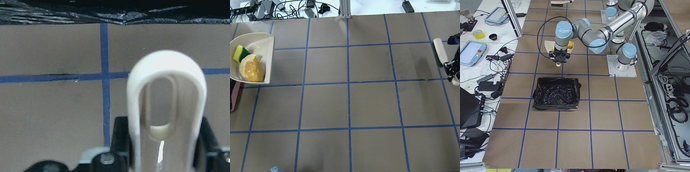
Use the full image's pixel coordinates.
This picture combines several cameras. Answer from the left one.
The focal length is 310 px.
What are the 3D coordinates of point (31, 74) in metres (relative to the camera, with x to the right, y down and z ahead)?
(-0.111, -0.016, 0.423)

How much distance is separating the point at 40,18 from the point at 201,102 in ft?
0.773

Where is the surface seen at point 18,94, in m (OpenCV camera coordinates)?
(-0.130, 0.011, 0.430)

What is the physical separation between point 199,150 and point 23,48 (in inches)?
12.63

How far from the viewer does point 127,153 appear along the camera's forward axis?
126 millimetres

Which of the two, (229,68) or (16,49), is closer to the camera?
(16,49)

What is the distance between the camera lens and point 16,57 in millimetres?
411

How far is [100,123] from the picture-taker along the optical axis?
45.6 cm

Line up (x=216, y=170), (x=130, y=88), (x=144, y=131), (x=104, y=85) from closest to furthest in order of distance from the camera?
(x=216, y=170)
(x=130, y=88)
(x=144, y=131)
(x=104, y=85)

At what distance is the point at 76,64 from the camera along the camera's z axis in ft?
1.386

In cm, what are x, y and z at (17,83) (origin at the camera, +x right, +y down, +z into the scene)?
(-13.1, -0.3, 42.6)

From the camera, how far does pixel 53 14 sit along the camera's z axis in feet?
1.050

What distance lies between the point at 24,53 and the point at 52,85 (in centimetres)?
5.7

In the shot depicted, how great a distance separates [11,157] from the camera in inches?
18.30

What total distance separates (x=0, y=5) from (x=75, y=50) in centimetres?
12.5

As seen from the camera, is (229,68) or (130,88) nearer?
(130,88)

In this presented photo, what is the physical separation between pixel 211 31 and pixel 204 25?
1.2cm

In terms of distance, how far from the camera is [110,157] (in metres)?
0.114

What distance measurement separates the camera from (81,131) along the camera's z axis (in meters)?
0.459

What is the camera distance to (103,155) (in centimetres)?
11.6

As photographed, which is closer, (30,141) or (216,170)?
(216,170)

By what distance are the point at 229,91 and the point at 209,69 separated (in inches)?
1.91

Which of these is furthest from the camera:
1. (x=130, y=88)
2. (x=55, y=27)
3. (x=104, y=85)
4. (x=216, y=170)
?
(x=104, y=85)
